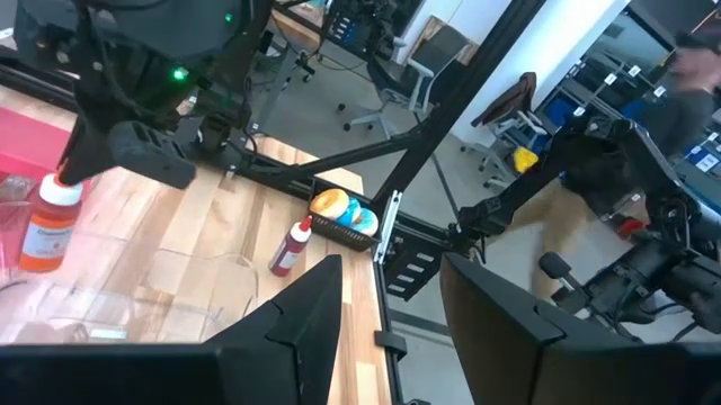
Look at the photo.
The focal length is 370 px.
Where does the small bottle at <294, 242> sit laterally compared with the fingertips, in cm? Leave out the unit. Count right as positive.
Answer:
-11
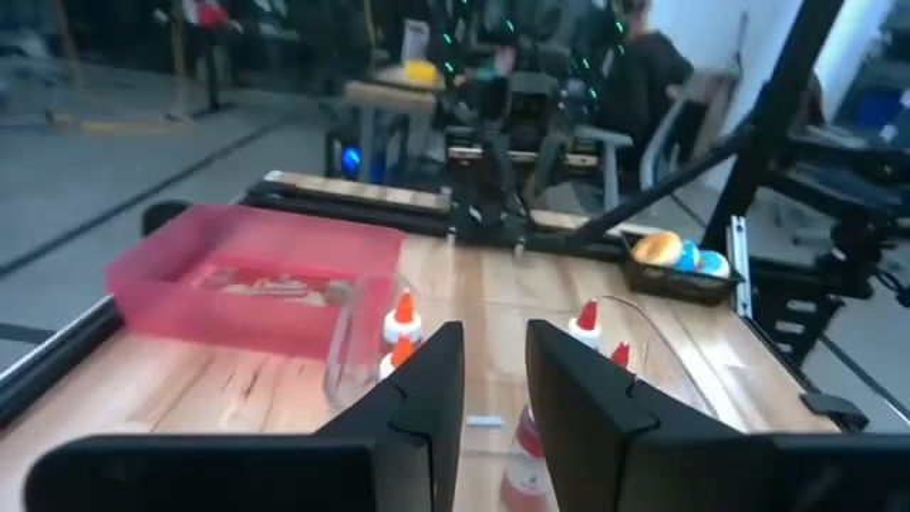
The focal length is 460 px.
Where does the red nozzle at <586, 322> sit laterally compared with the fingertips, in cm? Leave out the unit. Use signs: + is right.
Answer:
9
